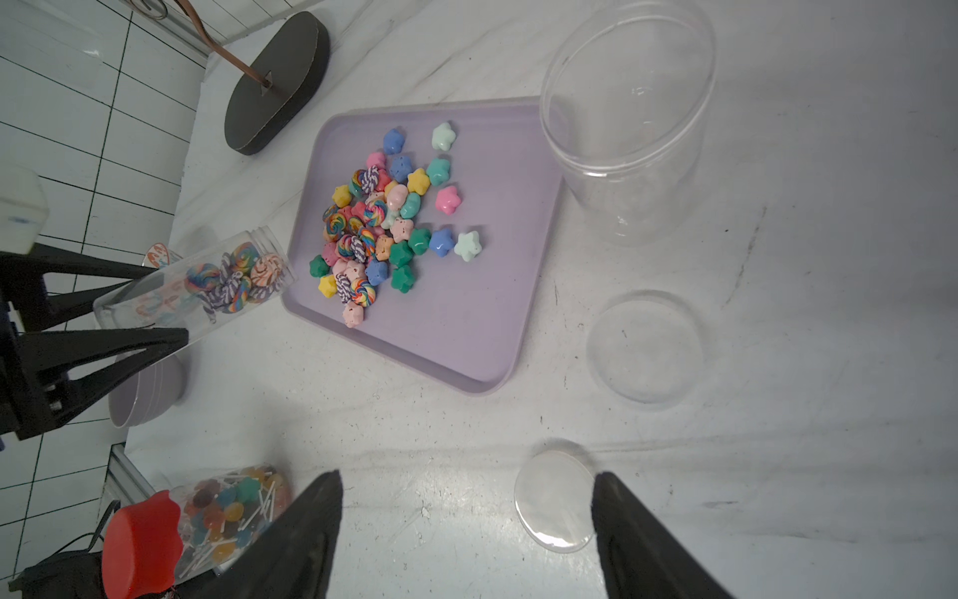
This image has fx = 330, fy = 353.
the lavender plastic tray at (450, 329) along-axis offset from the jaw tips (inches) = 7.3
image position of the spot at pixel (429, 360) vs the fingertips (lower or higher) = higher
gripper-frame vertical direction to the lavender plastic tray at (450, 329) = down
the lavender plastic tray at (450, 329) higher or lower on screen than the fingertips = higher
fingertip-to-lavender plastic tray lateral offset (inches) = 0.6 to the left
